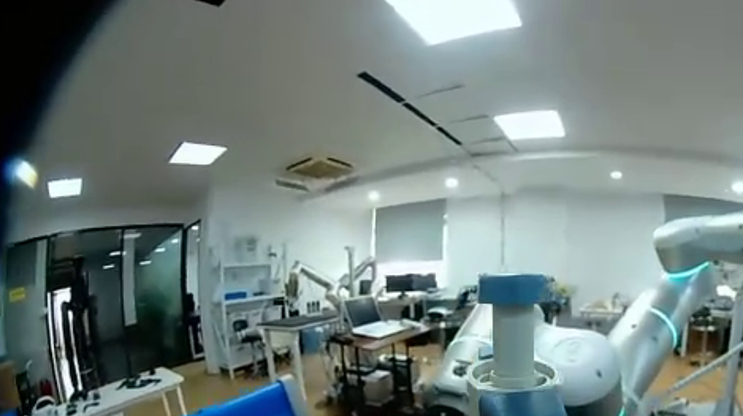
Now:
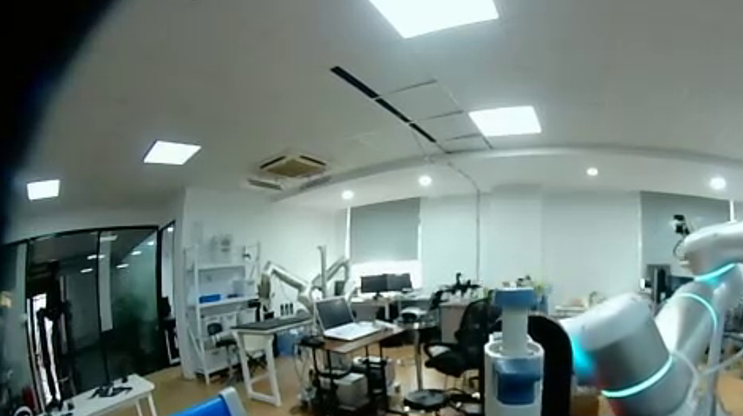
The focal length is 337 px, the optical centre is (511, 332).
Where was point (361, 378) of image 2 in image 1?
[388, 375]
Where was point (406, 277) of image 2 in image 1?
[431, 277]
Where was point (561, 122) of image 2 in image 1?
[582, 126]
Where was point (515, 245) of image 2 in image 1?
[540, 247]
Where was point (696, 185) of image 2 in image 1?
[718, 189]
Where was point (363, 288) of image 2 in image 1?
[388, 287]
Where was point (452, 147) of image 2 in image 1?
[477, 150]
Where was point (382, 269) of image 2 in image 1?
[408, 269]
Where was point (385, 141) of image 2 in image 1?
[412, 144]
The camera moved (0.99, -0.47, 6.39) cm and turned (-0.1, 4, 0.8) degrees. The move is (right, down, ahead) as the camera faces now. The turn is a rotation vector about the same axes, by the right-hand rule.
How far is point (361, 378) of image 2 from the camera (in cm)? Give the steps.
Same point in image 1: (388, 375)
Lens distortion: too large to triangulate
Depth ≈ 258.3 cm
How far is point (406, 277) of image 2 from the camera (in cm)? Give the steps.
Same point in image 1: (431, 277)
Lens distortion: small
With the camera's turn undone = (431, 277) rotated by (0.1, -4, -0.8) degrees = (405, 277)
Disparity in x = 405 − 406 = -1 px, too small to triangulate
Depth ≈ 564.9 cm
